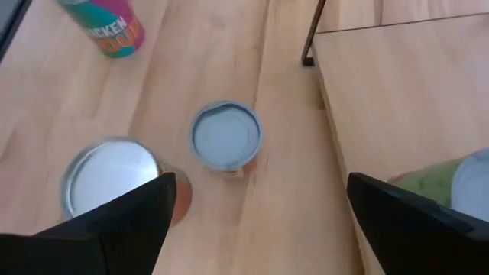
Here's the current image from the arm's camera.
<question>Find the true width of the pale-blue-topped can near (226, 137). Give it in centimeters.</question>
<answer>6.3 cm</answer>
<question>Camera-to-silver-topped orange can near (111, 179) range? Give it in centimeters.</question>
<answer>16.8 cm</answer>
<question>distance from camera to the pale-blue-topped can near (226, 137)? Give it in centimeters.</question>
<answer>22.2 cm</answer>
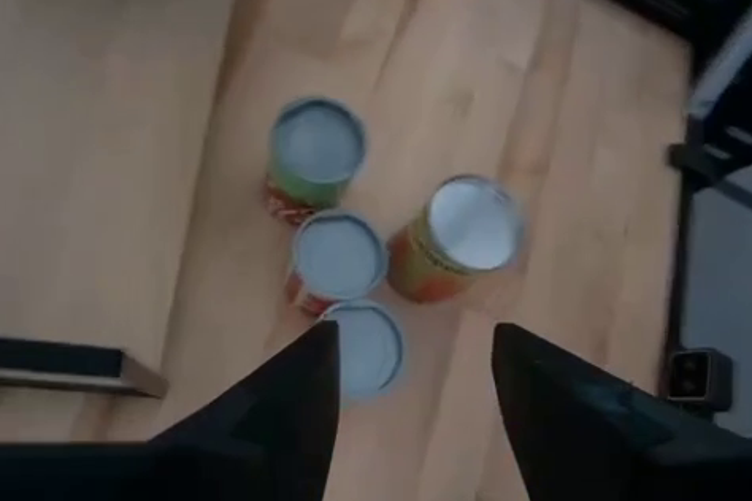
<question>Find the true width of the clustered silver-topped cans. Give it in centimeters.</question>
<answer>6.8 cm</answer>
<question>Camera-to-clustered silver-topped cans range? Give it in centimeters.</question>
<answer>35.0 cm</answer>
